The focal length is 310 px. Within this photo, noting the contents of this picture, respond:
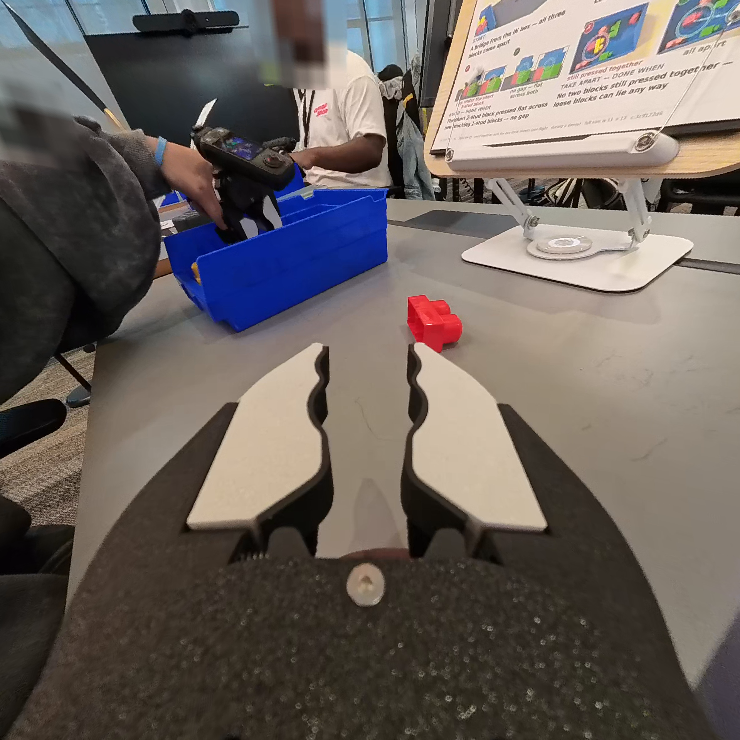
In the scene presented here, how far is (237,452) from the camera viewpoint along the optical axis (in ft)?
0.251

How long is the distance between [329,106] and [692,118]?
52.49 inches

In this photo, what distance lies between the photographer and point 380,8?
4.553 meters

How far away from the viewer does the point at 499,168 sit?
0.326 m

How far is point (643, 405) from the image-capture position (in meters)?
0.208

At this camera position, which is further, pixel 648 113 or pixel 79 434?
pixel 79 434

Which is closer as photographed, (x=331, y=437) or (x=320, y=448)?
(x=320, y=448)

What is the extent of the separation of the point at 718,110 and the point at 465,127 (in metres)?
0.222

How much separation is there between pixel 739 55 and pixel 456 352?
260 millimetres

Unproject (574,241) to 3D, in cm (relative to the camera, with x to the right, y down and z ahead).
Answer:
(26.5, -16.7, 40.3)

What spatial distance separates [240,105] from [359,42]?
2.736 meters

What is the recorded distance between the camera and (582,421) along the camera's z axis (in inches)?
8.16

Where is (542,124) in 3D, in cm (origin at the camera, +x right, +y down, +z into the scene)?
(16.4, -23.3, 29.4)

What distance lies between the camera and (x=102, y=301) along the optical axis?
15.15 inches

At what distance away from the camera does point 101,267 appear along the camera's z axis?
1.211 ft

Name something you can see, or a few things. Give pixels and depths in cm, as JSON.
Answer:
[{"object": "lone red block", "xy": [434, 322], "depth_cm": 27.8}, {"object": "grey table", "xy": [600, 400], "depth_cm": 21.7}, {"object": "white shirt", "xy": [344, 132], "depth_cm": 120.4}, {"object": "white stand", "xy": [576, 256], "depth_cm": 37.8}, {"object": "instruction sheet", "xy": [592, 68], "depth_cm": 26.4}]

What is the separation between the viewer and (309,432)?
82mm
